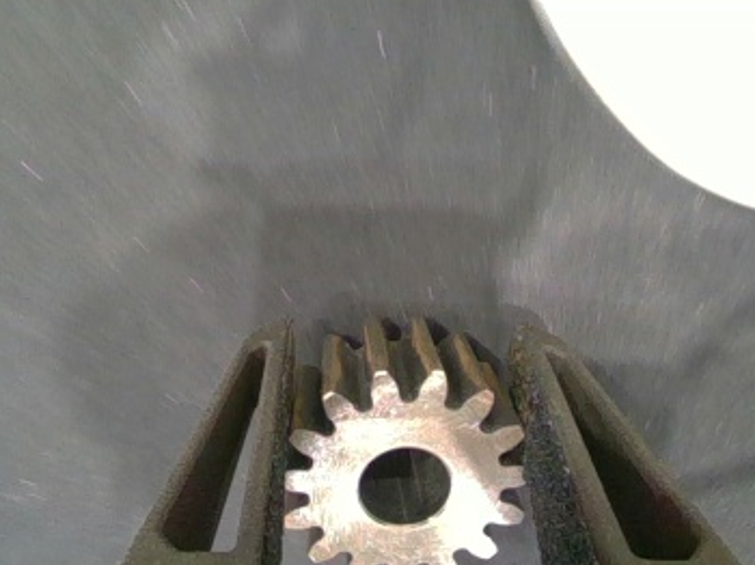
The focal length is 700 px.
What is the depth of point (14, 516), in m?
0.150
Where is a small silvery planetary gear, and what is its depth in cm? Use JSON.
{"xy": [406, 481], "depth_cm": 14.0}
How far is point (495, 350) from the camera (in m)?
0.140
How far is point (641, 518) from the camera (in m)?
0.090
